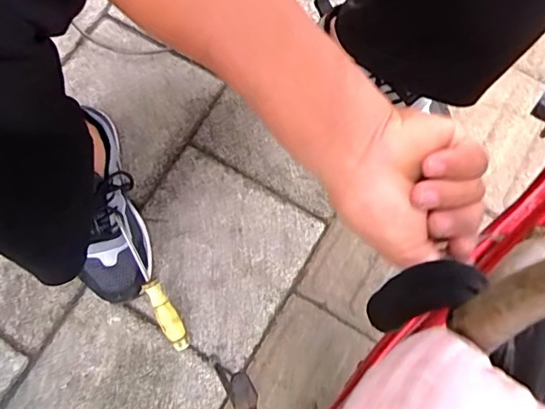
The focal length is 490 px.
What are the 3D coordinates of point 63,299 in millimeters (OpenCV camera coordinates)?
(-298, 135, 680)

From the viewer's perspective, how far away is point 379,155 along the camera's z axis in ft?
1.046

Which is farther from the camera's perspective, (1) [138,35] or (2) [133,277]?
(1) [138,35]

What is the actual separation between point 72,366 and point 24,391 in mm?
73

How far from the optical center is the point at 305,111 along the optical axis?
0.325 meters

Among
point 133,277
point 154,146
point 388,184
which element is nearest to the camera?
point 388,184

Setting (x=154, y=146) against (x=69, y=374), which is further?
(x=154, y=146)

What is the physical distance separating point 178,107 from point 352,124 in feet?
1.657

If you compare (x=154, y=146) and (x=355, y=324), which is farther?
(x=154, y=146)

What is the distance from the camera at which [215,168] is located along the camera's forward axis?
74.4 cm

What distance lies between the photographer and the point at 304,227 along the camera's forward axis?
71.8cm

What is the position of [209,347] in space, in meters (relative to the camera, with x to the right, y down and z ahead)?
(-0.086, 0.196, 0.663)

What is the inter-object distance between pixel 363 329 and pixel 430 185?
40.4cm

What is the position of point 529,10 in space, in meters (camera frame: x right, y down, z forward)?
(0.266, -0.201, 0.517)

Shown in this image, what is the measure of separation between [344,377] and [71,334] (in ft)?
1.257

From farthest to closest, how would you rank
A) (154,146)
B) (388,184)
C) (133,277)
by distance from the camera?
(154,146) > (133,277) > (388,184)

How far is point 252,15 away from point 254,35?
0.55 inches

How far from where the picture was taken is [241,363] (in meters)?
0.655

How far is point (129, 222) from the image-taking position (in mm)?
646

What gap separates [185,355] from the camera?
2.158 ft

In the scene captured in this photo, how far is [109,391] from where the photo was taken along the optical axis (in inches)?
25.24

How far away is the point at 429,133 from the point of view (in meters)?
0.321

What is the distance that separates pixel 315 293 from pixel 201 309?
162 mm
